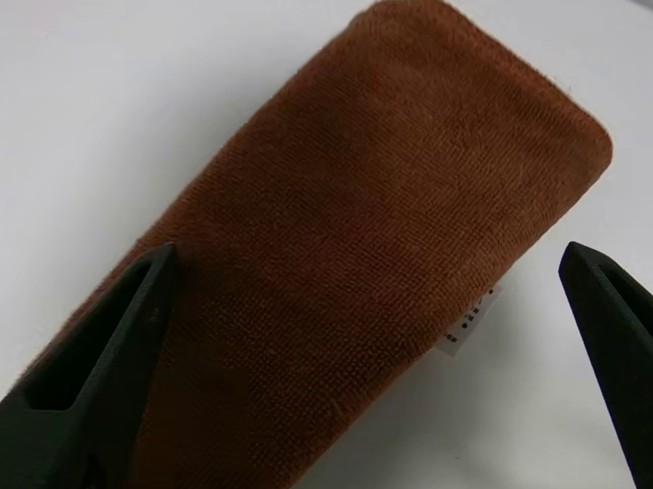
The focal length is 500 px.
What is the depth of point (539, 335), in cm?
18.4
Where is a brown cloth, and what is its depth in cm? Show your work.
Location: (374, 198)
Endpoints: (203, 170), (408, 366)
Apparent size = √((408 − 203)² + (366 − 170)²) = 284 px
Real size ≈ 7.7 cm
Depth = focal length × real size ÷ apparent size = 500 × 7.7 ÷ 284 = 13.6 cm
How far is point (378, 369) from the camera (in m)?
0.130
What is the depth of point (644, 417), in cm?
9.0
